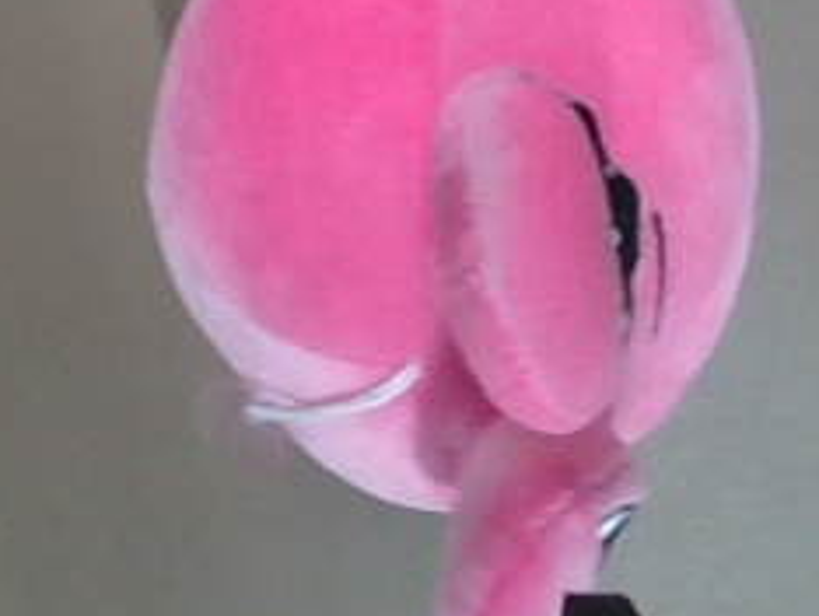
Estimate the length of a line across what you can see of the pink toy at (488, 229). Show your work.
Physical size ≈ 14.2 cm
Opposite edges: (165, 74), (714, 338)
Apparent size = √((714 - 165)² + (338 - 74)²) = 609 px
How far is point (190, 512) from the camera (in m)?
0.46
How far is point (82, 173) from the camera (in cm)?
42.1
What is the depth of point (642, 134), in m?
0.27
